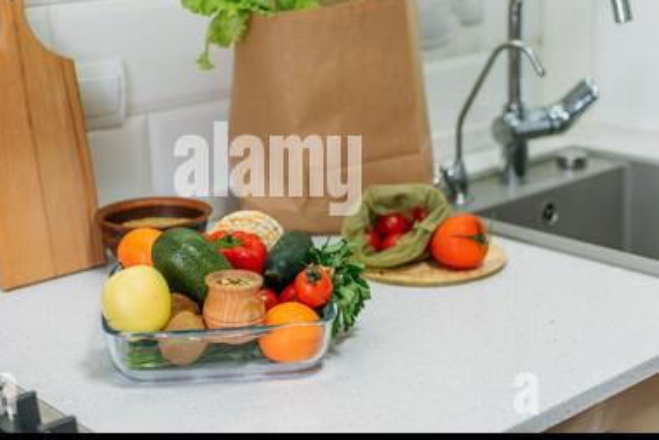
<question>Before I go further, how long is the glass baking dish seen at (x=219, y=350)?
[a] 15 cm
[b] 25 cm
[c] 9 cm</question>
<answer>b</answer>
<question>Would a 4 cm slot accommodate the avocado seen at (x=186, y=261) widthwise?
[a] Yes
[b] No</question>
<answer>b</answer>
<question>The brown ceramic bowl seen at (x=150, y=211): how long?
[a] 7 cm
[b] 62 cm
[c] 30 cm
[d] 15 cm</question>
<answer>d</answer>
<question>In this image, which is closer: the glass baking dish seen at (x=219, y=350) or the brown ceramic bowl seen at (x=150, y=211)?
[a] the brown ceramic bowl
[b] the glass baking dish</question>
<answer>b</answer>
